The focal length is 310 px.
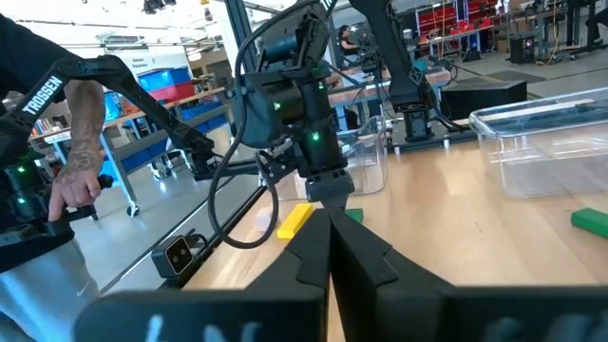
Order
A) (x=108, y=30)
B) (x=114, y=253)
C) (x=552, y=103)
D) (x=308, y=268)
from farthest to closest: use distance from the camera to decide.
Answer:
1. (x=108, y=30)
2. (x=114, y=253)
3. (x=552, y=103)
4. (x=308, y=268)

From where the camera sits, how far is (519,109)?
0.516 metres

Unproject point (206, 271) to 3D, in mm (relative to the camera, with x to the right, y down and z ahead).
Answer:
(-136, 148, 434)

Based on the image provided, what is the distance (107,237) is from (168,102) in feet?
6.117

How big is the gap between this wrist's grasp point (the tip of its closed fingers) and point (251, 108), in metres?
0.255

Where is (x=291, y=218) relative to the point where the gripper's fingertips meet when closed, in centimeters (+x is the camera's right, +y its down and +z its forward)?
(-2.8, 6.5, 38.8)

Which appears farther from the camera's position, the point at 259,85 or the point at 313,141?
the point at 313,141

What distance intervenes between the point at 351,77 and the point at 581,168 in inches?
68.74

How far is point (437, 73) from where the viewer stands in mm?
1770

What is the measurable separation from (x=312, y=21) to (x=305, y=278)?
35.1 centimetres

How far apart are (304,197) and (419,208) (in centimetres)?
21.6

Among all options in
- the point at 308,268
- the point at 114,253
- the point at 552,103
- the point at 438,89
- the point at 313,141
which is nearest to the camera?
the point at 308,268

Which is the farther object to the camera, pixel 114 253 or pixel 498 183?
pixel 114 253

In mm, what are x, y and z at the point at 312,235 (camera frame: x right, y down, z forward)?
(3, 18, 81)

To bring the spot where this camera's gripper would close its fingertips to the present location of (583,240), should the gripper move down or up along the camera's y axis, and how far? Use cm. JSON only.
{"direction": "down", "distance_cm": 5.9}

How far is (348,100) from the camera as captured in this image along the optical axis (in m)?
1.924

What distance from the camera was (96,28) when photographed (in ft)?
14.218

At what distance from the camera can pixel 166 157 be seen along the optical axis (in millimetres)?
4161

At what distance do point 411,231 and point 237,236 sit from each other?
0.276m

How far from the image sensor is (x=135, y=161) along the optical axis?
3298 mm

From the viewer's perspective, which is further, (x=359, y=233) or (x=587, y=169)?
(x=587, y=169)

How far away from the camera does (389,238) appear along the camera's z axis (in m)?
0.405

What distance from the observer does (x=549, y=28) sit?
478.6 cm

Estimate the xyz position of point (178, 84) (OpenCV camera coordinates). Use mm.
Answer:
(-1588, -1074, 3899)

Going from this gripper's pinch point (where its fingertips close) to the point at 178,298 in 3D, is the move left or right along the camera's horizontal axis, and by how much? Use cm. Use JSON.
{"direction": "left", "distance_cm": 2.5}

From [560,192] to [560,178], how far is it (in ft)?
0.070

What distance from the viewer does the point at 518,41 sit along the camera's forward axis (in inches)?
188.05
